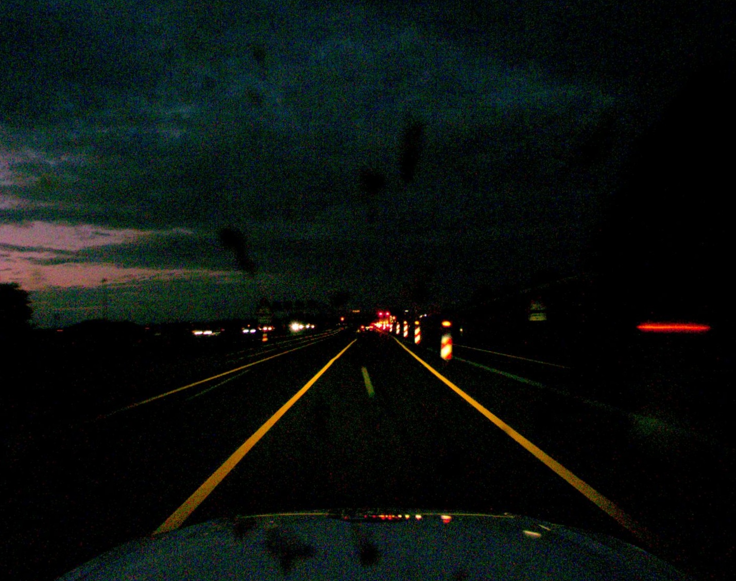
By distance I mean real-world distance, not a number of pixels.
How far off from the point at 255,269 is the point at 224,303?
2.50 metres

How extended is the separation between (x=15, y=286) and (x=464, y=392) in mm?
62947

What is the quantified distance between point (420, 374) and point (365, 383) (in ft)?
8.34

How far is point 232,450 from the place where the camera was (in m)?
5.84

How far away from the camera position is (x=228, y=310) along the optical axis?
27.2 metres

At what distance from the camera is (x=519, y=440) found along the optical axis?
626cm

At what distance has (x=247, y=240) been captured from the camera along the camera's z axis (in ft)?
90.3

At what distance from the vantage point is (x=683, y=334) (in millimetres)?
18305

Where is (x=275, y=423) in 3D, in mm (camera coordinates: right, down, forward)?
(-1399, 1977, 7400)

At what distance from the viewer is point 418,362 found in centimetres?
1814

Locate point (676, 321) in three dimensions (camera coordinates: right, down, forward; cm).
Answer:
(1186, 119, 1939)

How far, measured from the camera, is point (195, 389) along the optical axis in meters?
11.3

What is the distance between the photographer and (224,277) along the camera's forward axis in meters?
27.1

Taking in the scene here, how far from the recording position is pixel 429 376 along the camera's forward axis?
13.5 meters

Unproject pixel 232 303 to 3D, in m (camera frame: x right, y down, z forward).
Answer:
(-7.48, 0.71, 27.28)
